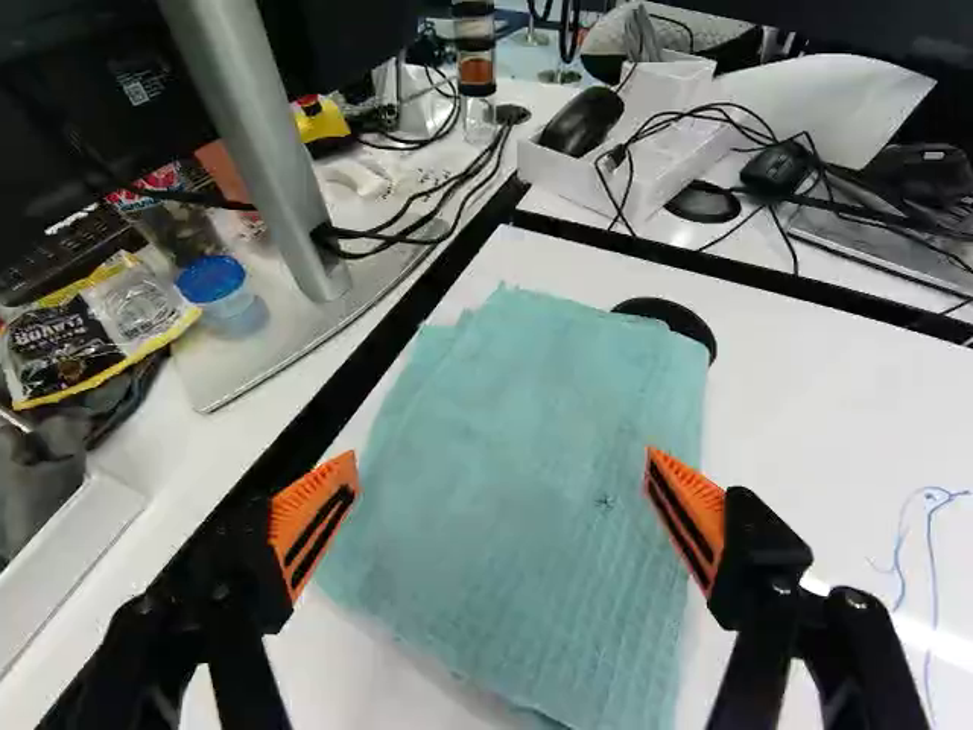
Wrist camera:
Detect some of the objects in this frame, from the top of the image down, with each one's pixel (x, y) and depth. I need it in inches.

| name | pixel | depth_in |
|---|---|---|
| white paper sheet | [850, 105] | 14.6 |
| black cable | [715, 111] | 16.2 |
| black computer mouse | [586, 122] | 15.6 |
| black cable | [450, 122] | 25.1 |
| white cardboard box | [666, 161] | 14.4 |
| plastic container with blue lid | [216, 285] | 13.6 |
| silver monitor stand | [309, 294] | 14.6 |
| teal cloth | [502, 525] | 7.6 |

